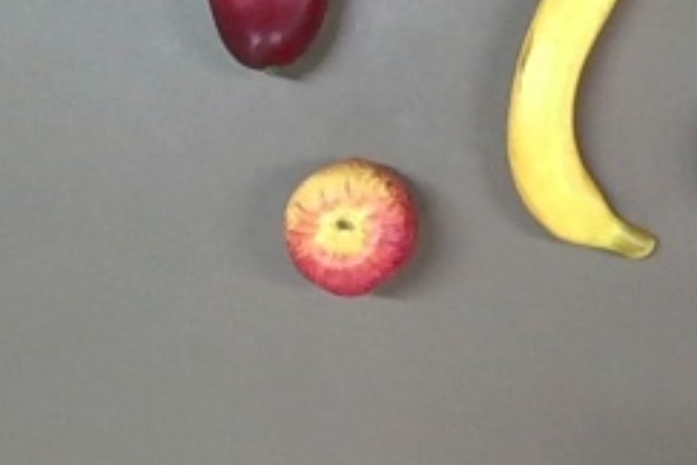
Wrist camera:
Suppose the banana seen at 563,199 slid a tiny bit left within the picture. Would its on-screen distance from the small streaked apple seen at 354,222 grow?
no
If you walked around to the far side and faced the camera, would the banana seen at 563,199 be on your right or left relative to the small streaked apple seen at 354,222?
left
